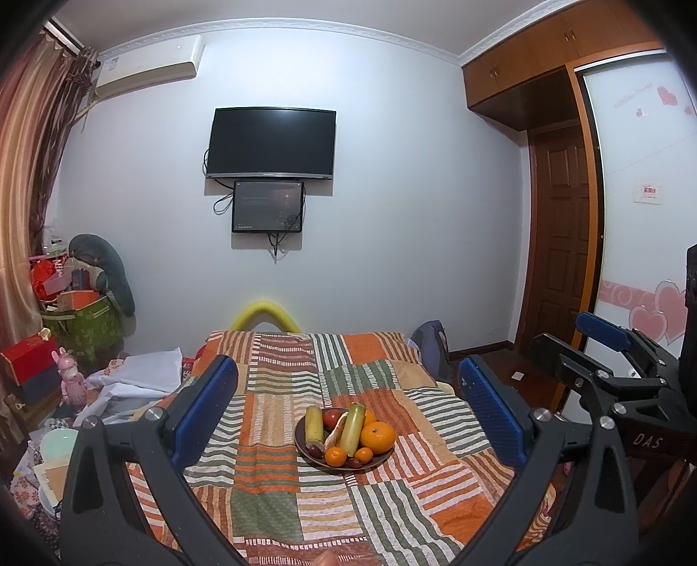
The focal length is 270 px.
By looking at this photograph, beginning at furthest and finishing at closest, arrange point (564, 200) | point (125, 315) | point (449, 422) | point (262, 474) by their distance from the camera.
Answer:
1. point (564, 200)
2. point (125, 315)
3. point (449, 422)
4. point (262, 474)

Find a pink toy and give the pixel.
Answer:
(70, 383)

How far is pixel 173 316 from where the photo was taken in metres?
1.391

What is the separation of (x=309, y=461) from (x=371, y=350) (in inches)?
18.23

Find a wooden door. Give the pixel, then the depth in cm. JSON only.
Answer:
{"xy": [562, 244], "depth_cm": 158.0}

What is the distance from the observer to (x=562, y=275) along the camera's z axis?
1.598m

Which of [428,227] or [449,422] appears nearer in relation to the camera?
[449,422]

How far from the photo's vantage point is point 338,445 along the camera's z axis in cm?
42.4

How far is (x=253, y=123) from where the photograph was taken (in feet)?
4.113

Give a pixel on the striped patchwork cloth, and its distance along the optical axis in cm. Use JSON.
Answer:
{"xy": [270, 501], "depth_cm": 29.7}

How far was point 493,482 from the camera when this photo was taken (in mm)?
327

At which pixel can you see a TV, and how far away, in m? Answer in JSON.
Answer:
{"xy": [271, 144], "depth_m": 1.308}

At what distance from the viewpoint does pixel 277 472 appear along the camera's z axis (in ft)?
1.183

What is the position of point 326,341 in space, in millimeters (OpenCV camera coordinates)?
(-79, 207, 888)

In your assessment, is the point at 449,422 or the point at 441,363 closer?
the point at 449,422

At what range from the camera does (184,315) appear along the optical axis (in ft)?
4.631

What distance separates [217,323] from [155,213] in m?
0.782

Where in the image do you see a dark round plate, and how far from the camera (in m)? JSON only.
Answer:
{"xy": [305, 453], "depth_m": 0.403}

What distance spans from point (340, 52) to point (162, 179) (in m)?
1.423

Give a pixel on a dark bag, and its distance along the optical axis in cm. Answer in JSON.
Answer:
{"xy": [429, 344], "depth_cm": 162.1}

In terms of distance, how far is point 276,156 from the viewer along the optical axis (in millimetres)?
1329

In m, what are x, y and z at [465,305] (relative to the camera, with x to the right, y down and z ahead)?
(0.899, 0.192, 1.937)

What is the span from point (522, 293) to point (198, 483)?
248.7cm
